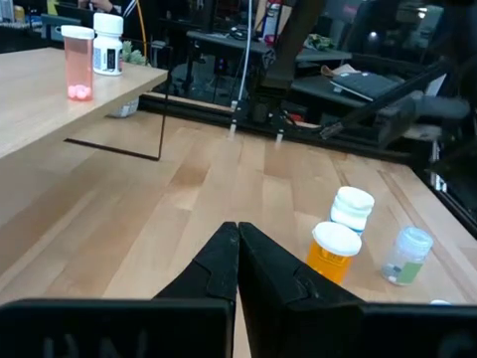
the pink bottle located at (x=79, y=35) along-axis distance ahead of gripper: 24 centimetres.
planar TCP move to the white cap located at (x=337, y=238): Right: 12 centimetres and down: 11 centimetres.
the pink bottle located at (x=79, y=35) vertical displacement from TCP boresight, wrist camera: Up: 8 centimetres.
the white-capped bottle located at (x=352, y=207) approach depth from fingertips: 21 centimetres.
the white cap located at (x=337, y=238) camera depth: 32 centimetres.
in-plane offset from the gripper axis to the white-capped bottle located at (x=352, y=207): Right: 14 centimetres and down: 8 centimetres.
